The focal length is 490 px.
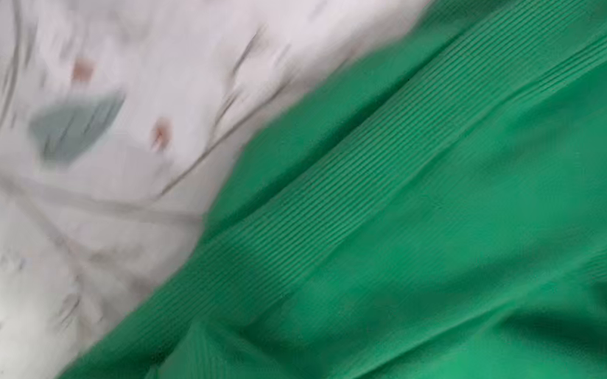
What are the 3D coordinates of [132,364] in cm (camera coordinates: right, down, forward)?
(-5.7, 5.5, 15.5)

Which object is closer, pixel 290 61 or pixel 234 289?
pixel 234 289

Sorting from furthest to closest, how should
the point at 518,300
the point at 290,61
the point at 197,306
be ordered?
1. the point at 518,300
2. the point at 290,61
3. the point at 197,306

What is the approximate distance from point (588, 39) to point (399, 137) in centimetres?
7.6

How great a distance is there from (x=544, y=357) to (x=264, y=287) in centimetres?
12.3

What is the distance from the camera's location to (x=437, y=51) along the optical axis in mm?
187

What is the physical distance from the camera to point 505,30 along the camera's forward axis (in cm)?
18.5

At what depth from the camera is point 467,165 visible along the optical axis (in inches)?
7.47

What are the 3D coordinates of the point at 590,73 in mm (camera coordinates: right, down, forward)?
(108, -39, 205)

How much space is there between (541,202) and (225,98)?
0.125 m

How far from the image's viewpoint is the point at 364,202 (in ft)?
0.563

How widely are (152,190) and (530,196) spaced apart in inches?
5.54

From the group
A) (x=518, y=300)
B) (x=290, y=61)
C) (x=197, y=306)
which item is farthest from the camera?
(x=518, y=300)

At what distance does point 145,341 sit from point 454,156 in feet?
0.412

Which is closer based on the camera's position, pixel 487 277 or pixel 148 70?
pixel 148 70

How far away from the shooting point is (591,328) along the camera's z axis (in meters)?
0.219

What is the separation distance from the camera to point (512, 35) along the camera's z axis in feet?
0.609

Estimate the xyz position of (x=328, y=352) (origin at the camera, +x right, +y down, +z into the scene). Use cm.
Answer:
(0.8, 5.5, 17.2)

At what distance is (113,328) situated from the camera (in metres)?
0.160

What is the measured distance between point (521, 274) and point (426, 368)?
0.050 m

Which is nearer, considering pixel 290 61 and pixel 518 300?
pixel 290 61

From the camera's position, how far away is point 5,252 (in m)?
0.149

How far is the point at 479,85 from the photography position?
18.2 centimetres
